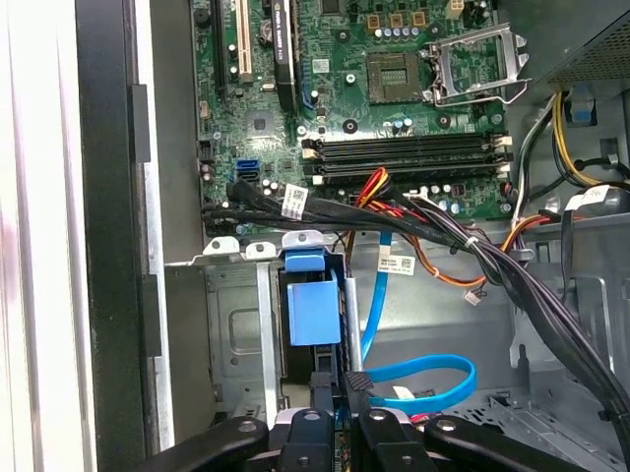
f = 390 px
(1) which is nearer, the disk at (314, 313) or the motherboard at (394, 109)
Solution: The disk, by the look of it.
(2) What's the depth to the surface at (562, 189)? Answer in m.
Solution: 0.315 m from the camera.
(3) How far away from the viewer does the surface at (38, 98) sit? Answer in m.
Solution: It's roughly 0.324 m from the lens.
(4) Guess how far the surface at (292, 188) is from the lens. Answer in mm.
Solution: Depth: 229 mm.
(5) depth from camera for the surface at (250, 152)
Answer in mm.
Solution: Somewhere near 307 mm.
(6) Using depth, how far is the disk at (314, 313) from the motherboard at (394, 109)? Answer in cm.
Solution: Just about 21.0 cm.
